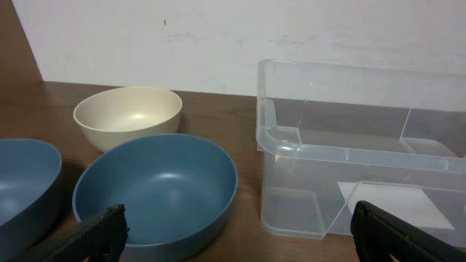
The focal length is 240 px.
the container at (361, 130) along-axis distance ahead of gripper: 0.329 m
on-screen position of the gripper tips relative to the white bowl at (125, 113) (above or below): below
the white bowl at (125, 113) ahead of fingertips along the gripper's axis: 0.353 m
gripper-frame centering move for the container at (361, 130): 0.239 m to the right / 0.121 m down
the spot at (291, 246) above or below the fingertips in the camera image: below
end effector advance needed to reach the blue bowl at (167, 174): 0.205 m
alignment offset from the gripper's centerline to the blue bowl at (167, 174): 0.094 m to the left / 0.131 m down
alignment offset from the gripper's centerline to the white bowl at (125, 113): 0.211 m to the left / 0.098 m down
